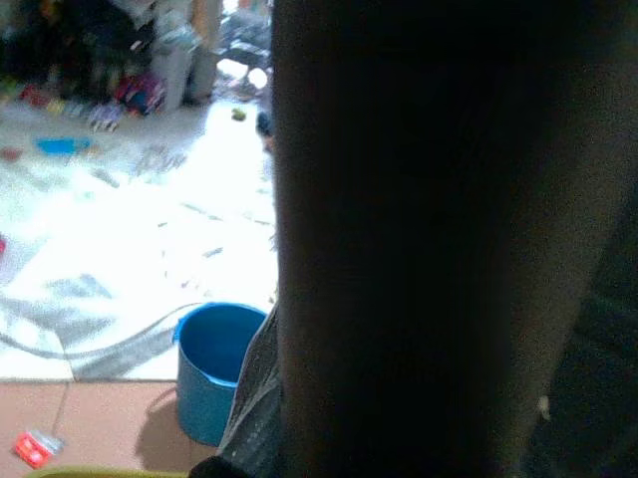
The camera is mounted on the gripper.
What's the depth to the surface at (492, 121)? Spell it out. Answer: Five centimetres
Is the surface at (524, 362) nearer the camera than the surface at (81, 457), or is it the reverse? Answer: The surface at (524, 362)
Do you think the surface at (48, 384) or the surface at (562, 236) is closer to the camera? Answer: The surface at (562, 236)
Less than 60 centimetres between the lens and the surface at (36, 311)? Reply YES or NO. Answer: NO
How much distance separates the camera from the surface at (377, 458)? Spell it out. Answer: Seven centimetres
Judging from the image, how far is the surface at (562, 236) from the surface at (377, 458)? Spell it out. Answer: Five centimetres
